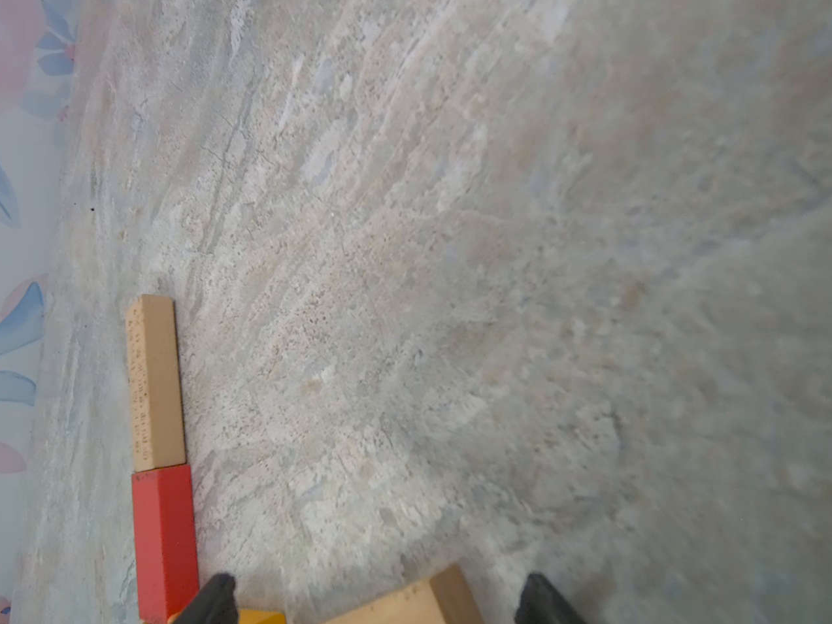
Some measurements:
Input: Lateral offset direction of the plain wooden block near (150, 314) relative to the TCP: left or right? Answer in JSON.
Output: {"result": "left"}
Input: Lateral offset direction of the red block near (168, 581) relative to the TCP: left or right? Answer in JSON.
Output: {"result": "left"}
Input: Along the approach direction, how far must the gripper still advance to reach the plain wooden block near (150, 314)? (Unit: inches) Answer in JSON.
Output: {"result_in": 5.0}
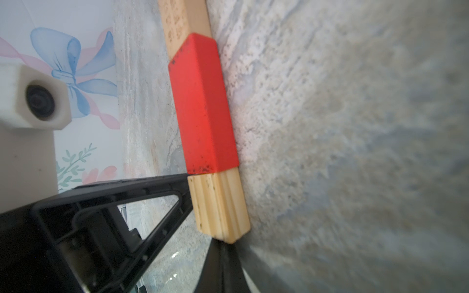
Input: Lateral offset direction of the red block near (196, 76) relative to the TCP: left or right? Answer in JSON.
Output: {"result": "left"}
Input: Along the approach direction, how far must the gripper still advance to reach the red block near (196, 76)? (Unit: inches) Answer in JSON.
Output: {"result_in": 0.7}
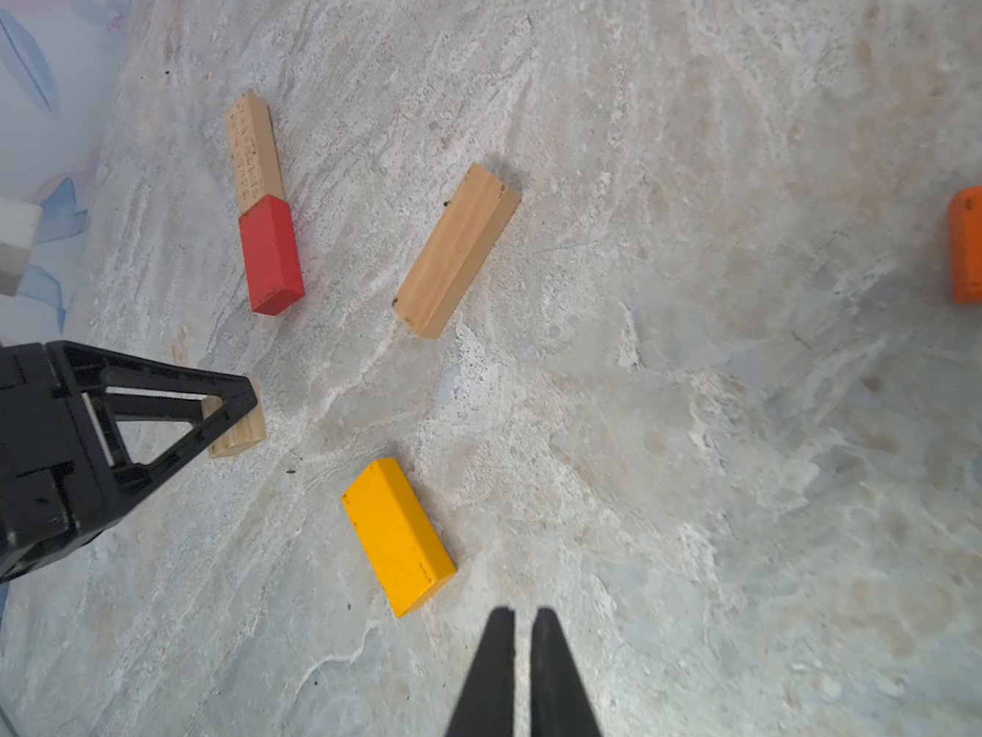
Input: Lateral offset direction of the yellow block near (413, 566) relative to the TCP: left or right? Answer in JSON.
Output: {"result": "left"}
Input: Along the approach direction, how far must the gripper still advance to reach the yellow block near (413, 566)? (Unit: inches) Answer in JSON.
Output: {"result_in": 3.7}
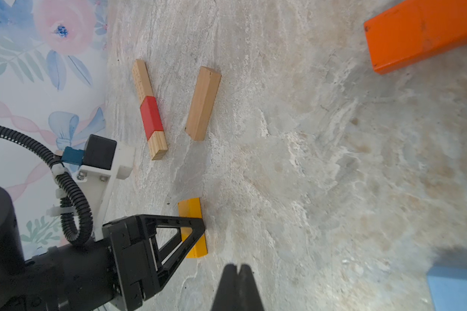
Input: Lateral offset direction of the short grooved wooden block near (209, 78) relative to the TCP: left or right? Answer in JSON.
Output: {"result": "left"}
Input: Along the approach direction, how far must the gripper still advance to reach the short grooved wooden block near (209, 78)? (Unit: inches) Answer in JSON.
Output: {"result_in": 8.1}
